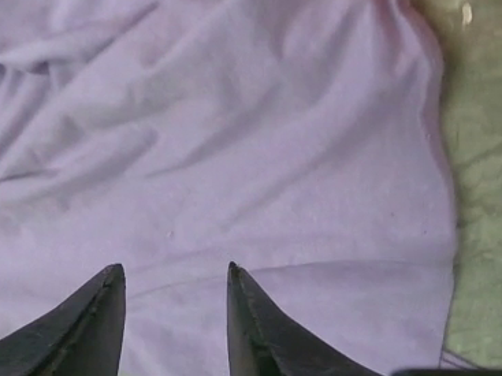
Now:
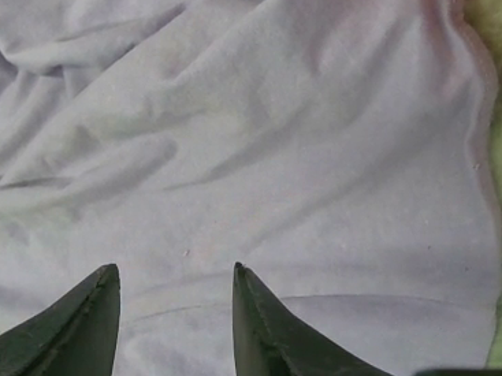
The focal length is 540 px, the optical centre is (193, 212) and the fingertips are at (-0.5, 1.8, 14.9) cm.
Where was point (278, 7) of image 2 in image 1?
out of view
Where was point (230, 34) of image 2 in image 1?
[202, 24]
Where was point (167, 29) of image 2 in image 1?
[144, 23]
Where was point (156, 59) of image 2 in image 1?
[135, 50]
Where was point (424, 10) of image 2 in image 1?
out of view
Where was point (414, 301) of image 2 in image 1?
[380, 264]
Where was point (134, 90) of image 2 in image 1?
[116, 80]
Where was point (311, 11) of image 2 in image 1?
[273, 2]
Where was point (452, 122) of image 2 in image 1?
[404, 97]
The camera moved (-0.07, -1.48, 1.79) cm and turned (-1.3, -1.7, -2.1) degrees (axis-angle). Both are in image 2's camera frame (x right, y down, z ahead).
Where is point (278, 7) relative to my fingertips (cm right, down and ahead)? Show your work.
Match in image 1: out of view, so can't triangulate
Depth by eye ≈ 17.1 cm
Right of the camera = (x - centre x) × depth / focal length = (278 - 193) × 17.1 / 540 = 2.7 cm
Down from the camera = (y - centre y) × depth / focal length = (7 - 212) × 17.1 / 540 = -6.5 cm
From the fingertips = (right, down, depth) - fingertips = (2.7, -6.5, 17.1) - (-0.5, 1.8, 14.9) = (3.2, -8.3, 2.2) cm
Between the fingers? no
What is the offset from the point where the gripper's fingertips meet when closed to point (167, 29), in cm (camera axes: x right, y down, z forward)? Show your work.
Match in image 1: (144, 23)
Lens distortion: small
With the camera's turn undone = (144, 23) rotated by (1.3, 1.7, 2.1) degrees = (167, 8)
Shift in y = 8 - 29 = -21 px
Pixels from centre = 8 - 212 = -204 px
Depth = (focal length × move down - pixels from centre × move ahead) / shift = (540 × (-1.48) - (-204) × 1.79) / (-21) = (-799.2 - (-365.16)) / (-21) = -434.04 / (-21) = 20.7 cm
Right of the camera = (x - centre x) × depth / focal length = (167 - 193) × 20.7 / 540 = -1.0 cm
Down from the camera = (y - centre y) × depth / focal length = (29 - 212) × 20.7 / 540 = -7.0 cm
From the fingertips = (right, down, depth) - fingertips = (-1.0, -7.0, 20.7) - (-0.5, 1.8, 14.9) = (-0.5, -8.8, 5.8) cm
Between the fingers? no
